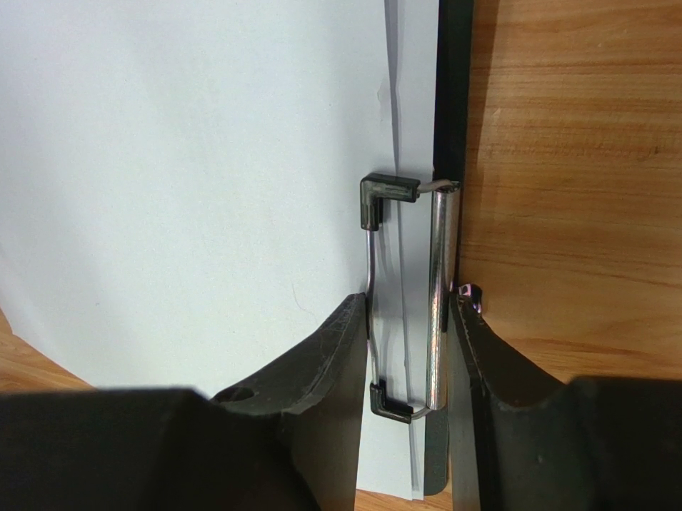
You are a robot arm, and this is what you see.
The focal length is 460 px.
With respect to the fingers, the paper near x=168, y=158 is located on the left.
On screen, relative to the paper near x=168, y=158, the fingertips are lower.
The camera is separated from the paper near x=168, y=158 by 182 mm.
